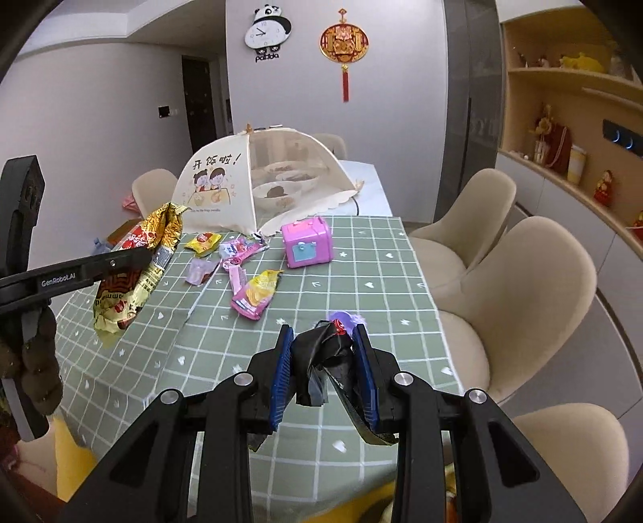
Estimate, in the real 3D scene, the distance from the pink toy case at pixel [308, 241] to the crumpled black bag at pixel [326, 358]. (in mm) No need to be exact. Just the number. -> 368
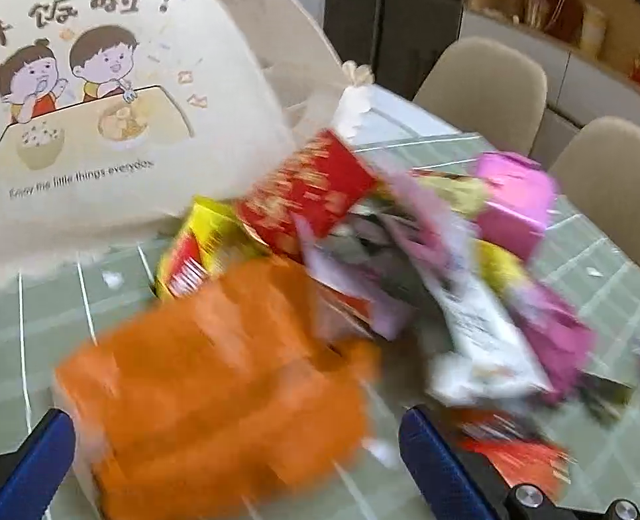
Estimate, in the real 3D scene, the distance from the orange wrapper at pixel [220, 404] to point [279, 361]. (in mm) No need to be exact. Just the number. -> 35
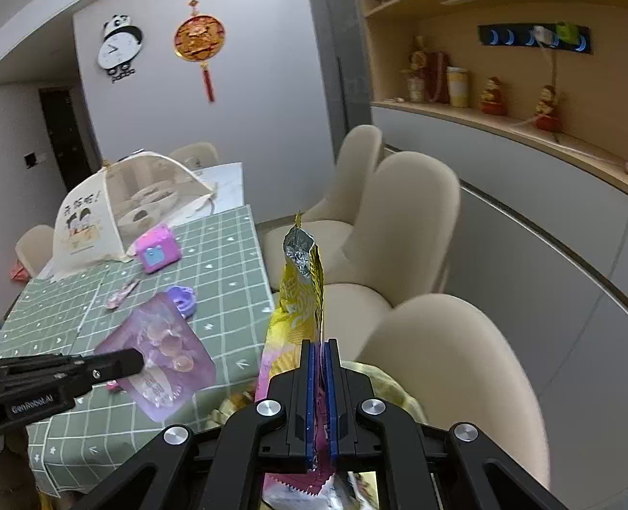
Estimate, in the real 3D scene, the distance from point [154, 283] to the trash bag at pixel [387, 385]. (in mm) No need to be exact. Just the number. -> 516
